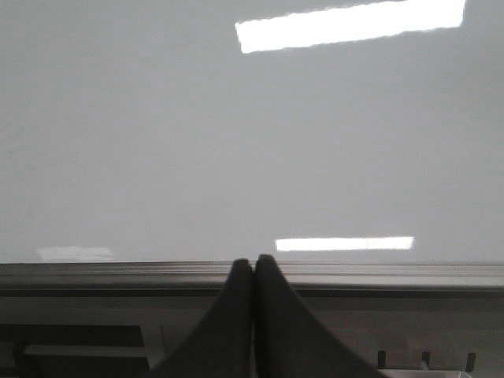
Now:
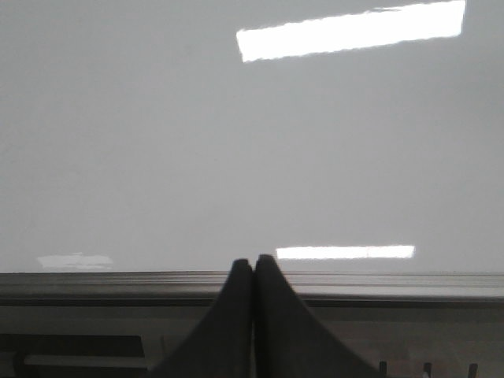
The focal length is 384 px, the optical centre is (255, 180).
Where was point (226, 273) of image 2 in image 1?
[225, 266]
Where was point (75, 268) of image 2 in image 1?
[73, 258]
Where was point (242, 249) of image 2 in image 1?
[240, 240]
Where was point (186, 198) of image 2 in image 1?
[184, 189]
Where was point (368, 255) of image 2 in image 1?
[367, 245]
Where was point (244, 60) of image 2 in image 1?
[243, 51]
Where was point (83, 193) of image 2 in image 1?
[81, 183]
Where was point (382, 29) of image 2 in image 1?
[383, 17]
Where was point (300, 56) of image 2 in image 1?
[300, 44]
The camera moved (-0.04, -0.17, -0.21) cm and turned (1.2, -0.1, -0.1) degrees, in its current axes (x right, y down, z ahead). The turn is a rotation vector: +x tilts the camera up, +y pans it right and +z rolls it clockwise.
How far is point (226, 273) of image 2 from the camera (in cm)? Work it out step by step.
Match in image 1: (225, 266)
Lens distortion: small
Without the rotation = (225, 266) rotated by (-1.2, 0.1, 0.1) degrees = (225, 274)
Disparity in x = 225 − 226 = -1 px, too small to triangulate
Depth by eye ≈ 30.9 cm
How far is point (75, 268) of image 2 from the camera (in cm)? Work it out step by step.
Match in image 1: (73, 258)
Lens distortion: small
Without the rotation = (73, 258) rotated by (-1.2, 0.1, 0.1) degrees = (73, 266)
Disparity in x = 73 − 75 = -2 px, too small to triangulate
Depth by eye ≈ 33.0 cm
